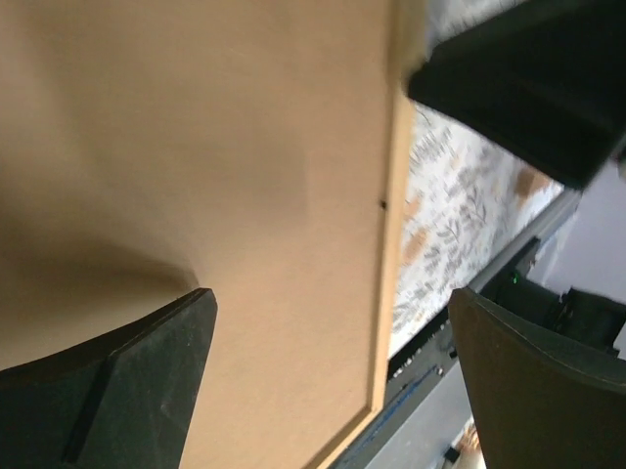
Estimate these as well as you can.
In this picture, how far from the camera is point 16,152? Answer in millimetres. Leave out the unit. 105
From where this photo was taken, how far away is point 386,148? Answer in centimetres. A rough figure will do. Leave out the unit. 20
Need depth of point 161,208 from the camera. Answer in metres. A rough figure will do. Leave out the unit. 0.13
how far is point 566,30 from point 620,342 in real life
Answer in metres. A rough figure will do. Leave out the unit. 0.39
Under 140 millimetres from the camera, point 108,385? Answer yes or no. Yes.
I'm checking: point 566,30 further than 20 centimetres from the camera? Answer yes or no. No.
